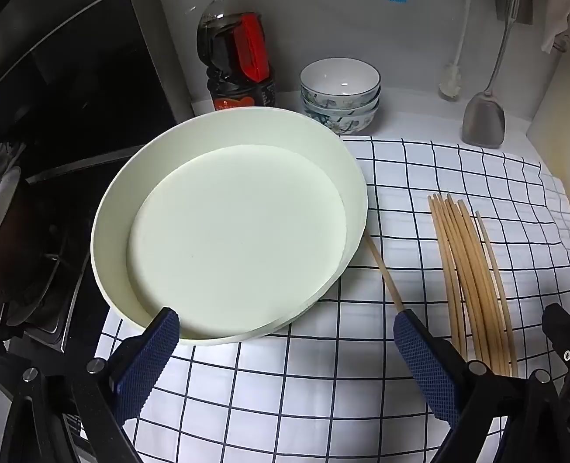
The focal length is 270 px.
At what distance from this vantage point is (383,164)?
1.117 feet

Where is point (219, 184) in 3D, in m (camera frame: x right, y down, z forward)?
(-0.082, -0.058, 0.325)

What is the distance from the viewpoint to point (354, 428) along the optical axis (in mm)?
186

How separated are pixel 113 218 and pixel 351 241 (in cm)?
26.7

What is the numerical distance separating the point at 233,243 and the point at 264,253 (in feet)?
0.12

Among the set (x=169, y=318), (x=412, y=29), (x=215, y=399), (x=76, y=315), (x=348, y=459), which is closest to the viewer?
(x=169, y=318)

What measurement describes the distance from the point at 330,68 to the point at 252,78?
12.6cm

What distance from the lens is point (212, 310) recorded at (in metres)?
0.24

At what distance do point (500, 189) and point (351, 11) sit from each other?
1.160ft

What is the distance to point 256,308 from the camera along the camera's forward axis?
0.781ft

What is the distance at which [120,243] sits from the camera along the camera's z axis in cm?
27.8

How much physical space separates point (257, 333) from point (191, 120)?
0.28 meters

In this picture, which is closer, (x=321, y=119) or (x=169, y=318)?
(x=169, y=318)

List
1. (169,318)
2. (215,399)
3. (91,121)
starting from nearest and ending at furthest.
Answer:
(169,318) < (215,399) < (91,121)

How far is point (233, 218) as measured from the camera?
0.29 meters

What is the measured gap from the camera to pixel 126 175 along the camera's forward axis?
289 millimetres

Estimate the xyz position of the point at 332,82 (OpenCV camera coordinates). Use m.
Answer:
(0.070, -0.221, 0.351)

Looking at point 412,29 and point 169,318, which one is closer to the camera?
point 169,318

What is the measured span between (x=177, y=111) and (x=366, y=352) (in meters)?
0.44

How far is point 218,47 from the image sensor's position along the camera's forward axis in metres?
0.27

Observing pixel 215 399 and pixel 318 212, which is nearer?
pixel 215 399

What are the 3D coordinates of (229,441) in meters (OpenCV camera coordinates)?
(-0.051, 0.190, 0.185)

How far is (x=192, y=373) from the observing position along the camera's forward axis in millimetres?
226
